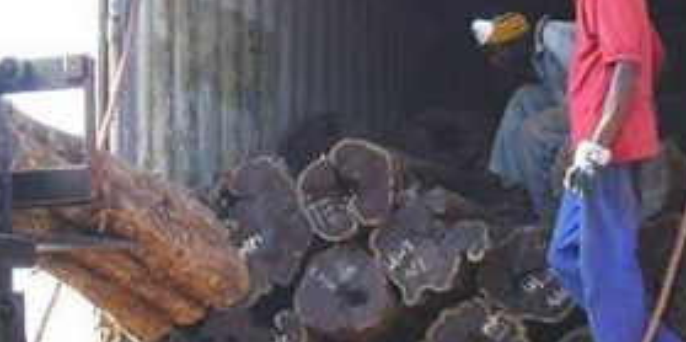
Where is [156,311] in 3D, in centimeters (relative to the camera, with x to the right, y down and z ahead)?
(-61, 46, 644)

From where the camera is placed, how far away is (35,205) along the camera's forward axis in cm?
467

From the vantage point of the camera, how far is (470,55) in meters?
10.6

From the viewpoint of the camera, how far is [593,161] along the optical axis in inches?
258

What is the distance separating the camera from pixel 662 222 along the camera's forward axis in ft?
23.6

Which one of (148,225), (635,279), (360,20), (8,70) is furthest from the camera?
(360,20)

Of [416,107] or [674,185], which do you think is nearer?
[674,185]

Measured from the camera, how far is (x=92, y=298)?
6.10 meters

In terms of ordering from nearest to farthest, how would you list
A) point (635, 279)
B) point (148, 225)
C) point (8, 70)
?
point (8, 70)
point (148, 225)
point (635, 279)

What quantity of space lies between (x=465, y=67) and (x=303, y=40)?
72.2 inches

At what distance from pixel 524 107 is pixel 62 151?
3025 mm

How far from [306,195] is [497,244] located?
2.49 feet

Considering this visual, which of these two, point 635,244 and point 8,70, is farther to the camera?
point 635,244

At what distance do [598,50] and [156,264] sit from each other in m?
1.84

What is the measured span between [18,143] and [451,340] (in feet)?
8.56

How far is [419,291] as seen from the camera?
284 inches

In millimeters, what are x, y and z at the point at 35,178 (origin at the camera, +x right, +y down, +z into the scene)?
(-731, 17, 4666)

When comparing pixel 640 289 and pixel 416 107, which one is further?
pixel 416 107

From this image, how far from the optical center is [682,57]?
10.0 metres

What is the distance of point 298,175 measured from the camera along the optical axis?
776 cm

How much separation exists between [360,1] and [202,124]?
227 cm

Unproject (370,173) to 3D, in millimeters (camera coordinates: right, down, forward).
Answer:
(102, 9, 7391)

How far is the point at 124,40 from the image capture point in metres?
7.25
